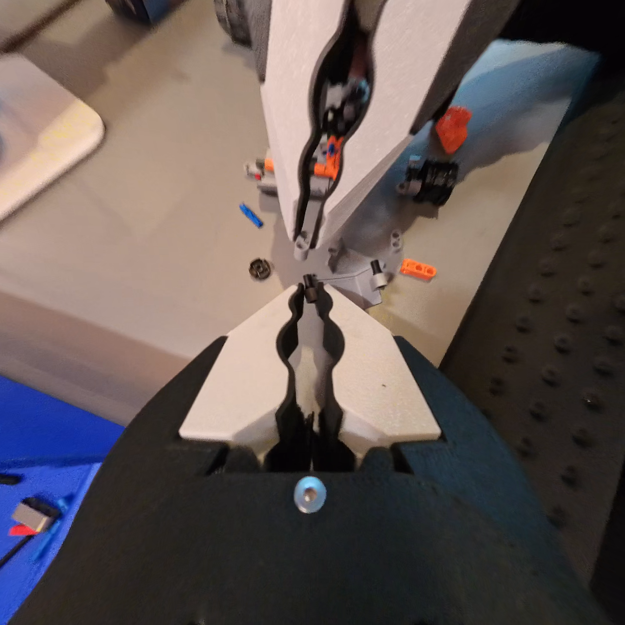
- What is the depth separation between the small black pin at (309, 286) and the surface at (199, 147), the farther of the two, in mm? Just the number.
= 86
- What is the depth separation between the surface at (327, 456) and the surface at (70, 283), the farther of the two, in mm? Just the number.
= 38
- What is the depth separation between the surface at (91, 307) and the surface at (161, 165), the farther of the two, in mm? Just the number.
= 34
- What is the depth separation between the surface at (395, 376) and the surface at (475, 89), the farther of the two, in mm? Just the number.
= 163
